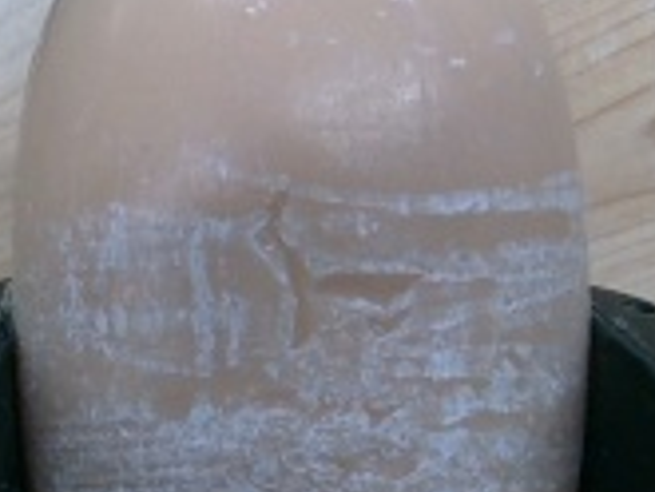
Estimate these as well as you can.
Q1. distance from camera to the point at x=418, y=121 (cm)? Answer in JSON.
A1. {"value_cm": 7.5}

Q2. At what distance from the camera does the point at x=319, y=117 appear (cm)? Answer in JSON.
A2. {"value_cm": 7.2}

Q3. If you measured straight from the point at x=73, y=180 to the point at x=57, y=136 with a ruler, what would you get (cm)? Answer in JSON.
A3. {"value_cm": 0.5}

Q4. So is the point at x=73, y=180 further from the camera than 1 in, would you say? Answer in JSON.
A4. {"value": true}

